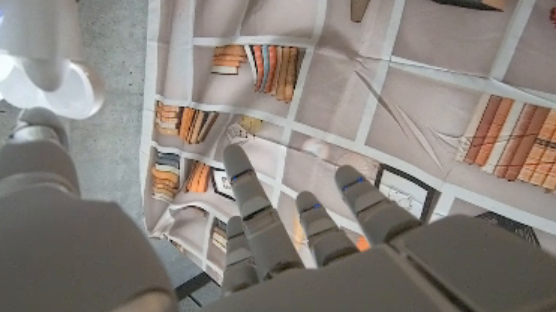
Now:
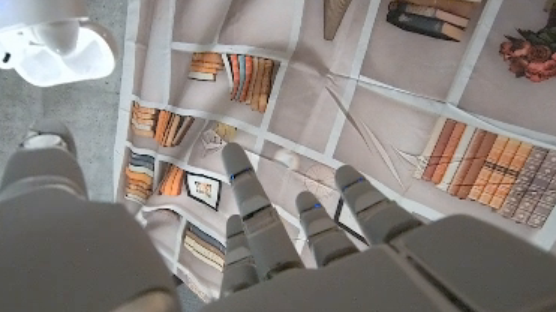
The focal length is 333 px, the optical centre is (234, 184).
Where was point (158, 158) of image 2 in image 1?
[183, 155]
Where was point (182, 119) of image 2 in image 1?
[206, 115]
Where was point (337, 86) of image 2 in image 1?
[368, 69]
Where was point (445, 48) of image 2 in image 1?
[487, 19]
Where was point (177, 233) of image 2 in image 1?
[205, 230]
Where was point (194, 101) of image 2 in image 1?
[217, 96]
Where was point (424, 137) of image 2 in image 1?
[466, 116]
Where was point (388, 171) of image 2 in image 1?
[427, 155]
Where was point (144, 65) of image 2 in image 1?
[166, 63]
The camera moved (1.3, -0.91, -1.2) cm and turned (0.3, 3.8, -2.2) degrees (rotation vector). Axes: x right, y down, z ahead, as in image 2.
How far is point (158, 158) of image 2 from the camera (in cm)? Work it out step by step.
In image 1: (183, 155)
Lens distortion: small
Without the rotation = (183, 155) rotated by (-0.3, -3.8, 2.2) degrees = (161, 154)
Parallax in y = 154 - 158 = -4 px, too small to triangulate
Depth by eye ~ 100.1 cm
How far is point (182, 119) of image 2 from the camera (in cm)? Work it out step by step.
In image 1: (206, 115)
Lens distortion: small
Without the rotation = (206, 115) rotated by (-0.3, -3.8, 2.2) degrees = (186, 115)
Parallax in x = 186 - 182 = 4 px, too small to triangulate
Depth by eye ~ 91.7 cm
